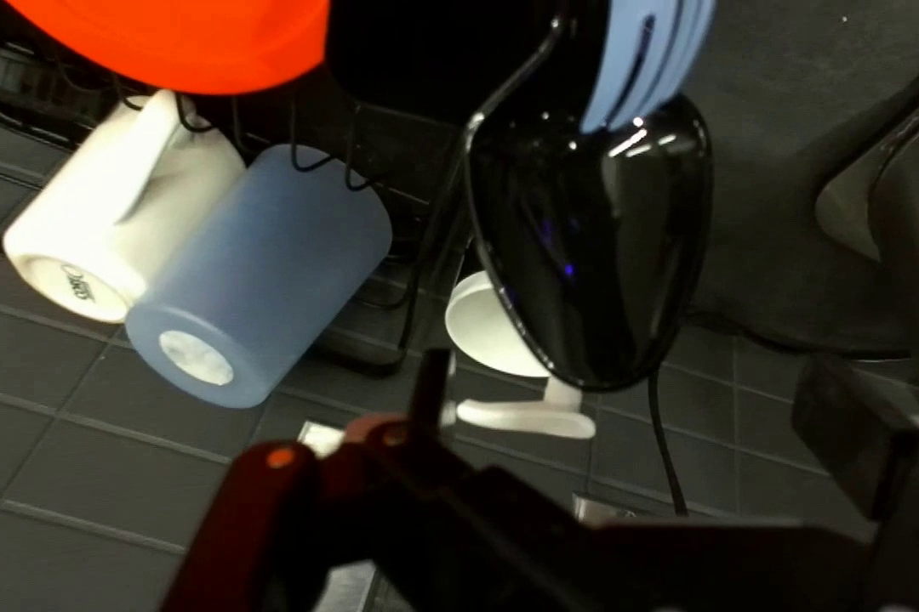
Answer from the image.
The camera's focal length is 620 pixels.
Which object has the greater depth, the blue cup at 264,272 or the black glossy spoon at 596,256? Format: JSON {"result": "blue cup"}
